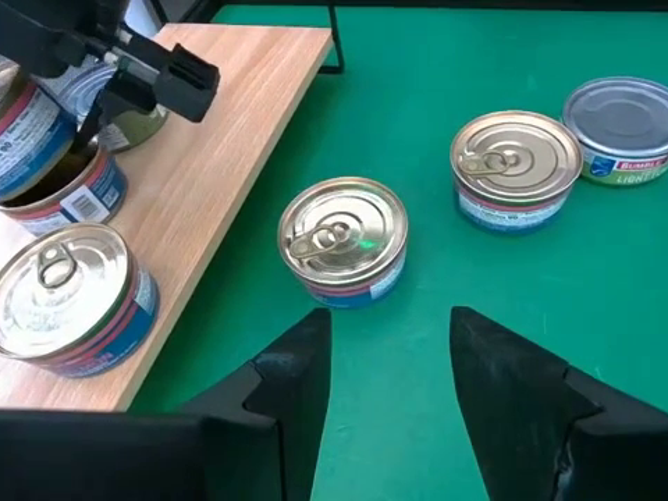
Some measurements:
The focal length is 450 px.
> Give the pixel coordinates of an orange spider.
No orange spider visible
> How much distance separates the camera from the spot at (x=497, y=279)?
30.1 cm
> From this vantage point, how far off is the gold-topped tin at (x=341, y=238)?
29.0 cm
